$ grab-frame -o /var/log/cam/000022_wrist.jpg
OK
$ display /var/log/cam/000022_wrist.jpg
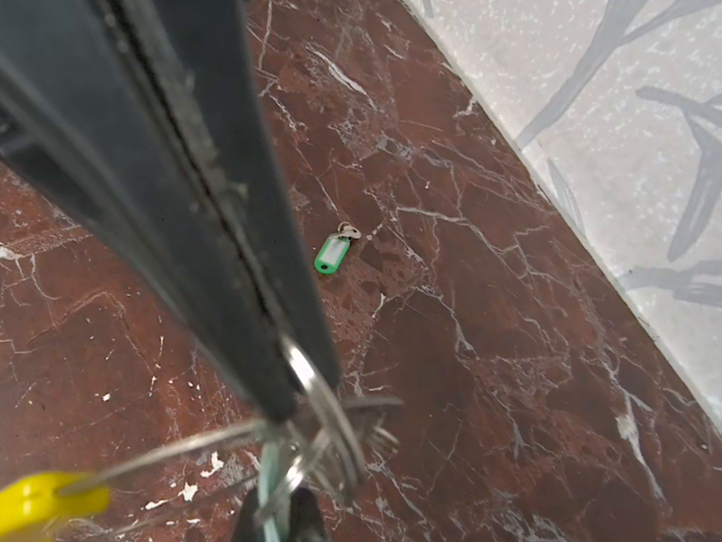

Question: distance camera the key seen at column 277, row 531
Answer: 8.2cm

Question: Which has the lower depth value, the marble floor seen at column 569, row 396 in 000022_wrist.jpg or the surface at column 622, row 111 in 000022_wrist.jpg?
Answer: The marble floor seen at column 569, row 396 in 000022_wrist.jpg

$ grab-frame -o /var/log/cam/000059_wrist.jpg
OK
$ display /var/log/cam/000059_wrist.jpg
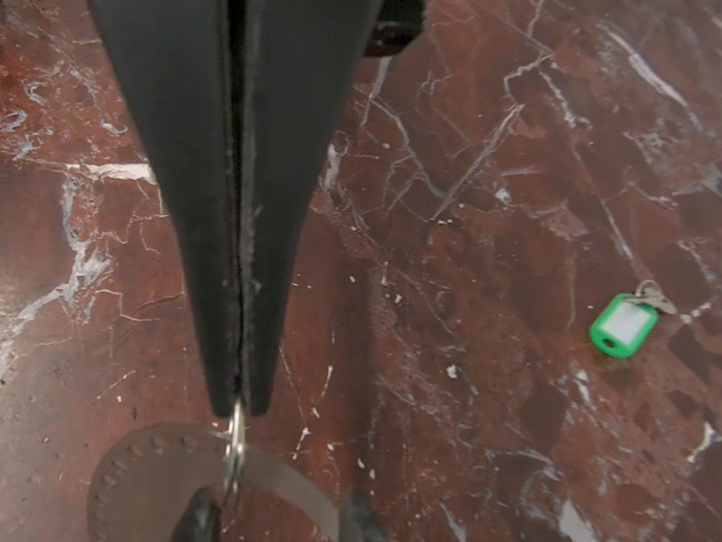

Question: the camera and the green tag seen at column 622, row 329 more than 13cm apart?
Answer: Yes

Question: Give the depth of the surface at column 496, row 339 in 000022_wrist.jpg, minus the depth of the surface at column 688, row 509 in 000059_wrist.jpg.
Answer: 21.8cm

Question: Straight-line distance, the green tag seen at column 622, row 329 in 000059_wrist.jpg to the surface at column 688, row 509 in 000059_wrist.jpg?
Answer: 8.1cm

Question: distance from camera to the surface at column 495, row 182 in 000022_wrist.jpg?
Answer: 60.0cm

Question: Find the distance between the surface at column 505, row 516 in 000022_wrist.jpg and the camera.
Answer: 40.2cm

